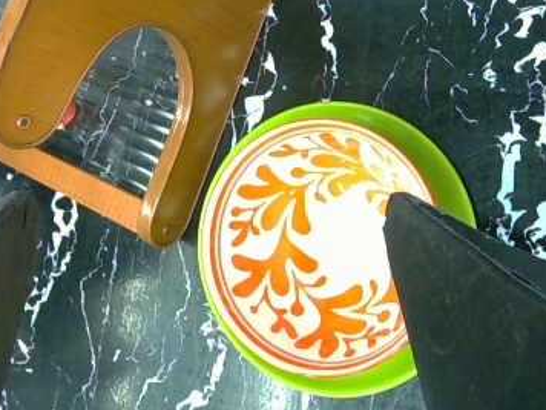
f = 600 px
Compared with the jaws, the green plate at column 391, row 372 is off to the right.
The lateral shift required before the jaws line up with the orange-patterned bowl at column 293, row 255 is 4.3 cm right.
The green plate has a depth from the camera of 27.8 cm.
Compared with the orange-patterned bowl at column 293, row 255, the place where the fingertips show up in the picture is higher.
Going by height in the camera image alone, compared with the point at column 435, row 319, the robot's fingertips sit higher.
